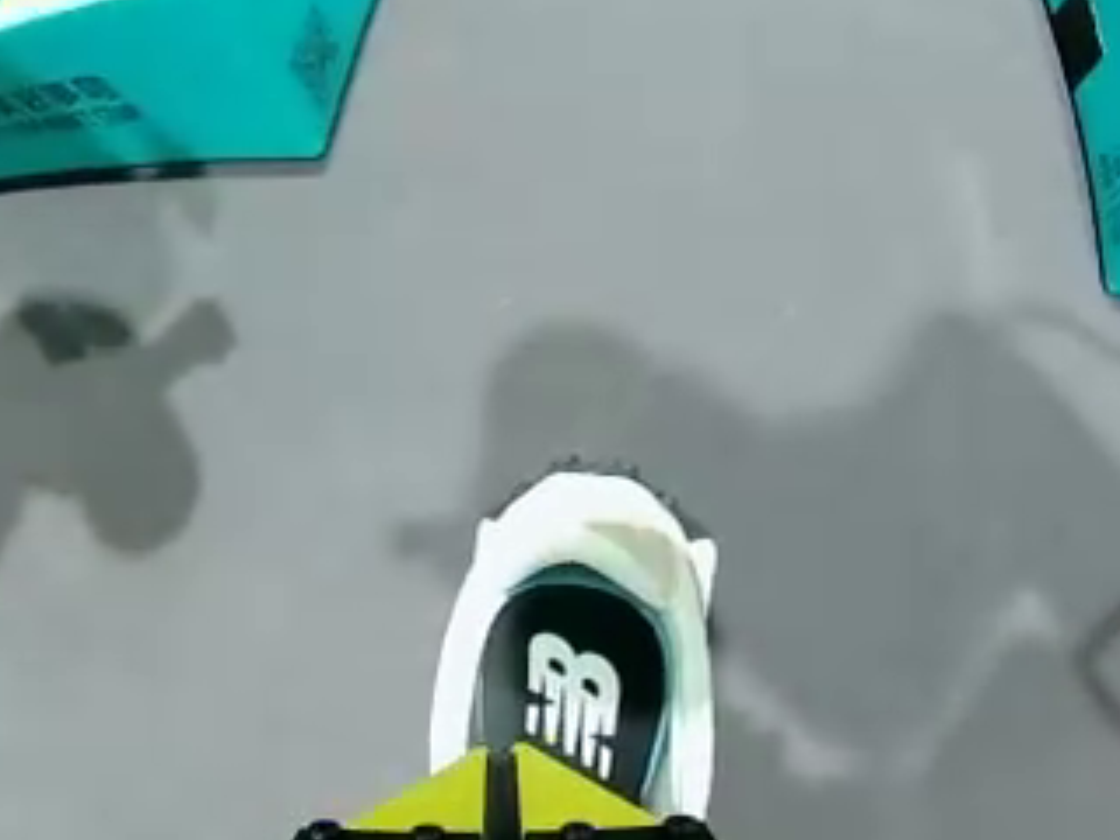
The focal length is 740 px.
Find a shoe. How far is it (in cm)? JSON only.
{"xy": [575, 656], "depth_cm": 21.5}
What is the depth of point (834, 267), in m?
0.294
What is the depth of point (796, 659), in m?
0.281
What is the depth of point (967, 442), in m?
0.278
